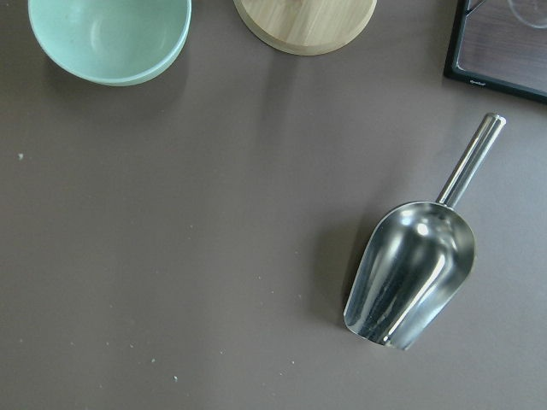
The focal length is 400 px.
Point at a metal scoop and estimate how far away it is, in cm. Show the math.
Location: (419, 255)
Edge pixels: (400, 206), (474, 256)
Size in pixels = sqrt((474 - 400)^2 + (256 - 206)^2) = 89 px
True size: about 8.1 cm
Depth = focal length * true size / size in pixels = 400 * 8.1 / 89 = 36.4 cm
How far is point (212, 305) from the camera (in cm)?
38.1
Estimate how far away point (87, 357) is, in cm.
37.1
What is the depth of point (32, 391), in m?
0.366
